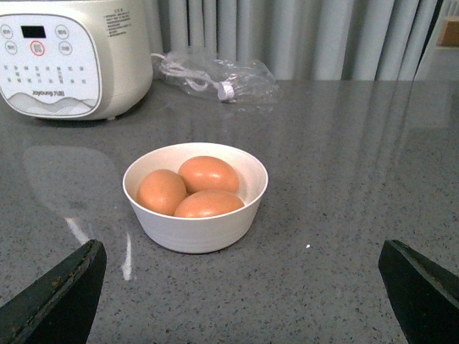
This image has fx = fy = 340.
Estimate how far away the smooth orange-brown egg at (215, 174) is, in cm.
30.6
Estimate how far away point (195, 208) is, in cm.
24.6
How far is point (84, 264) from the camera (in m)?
0.087
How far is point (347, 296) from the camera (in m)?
0.228
